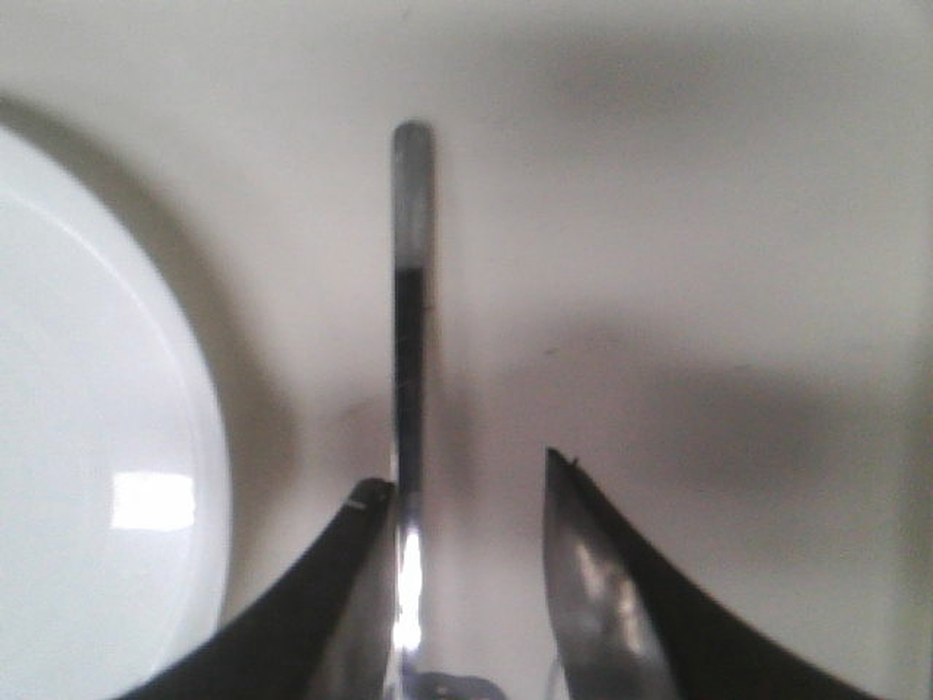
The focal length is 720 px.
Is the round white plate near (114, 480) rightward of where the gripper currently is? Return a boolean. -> False
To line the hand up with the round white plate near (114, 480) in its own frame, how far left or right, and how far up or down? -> Left by 84 mm, down by 20 mm.
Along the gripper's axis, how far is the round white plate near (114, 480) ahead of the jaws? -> About 47 mm.
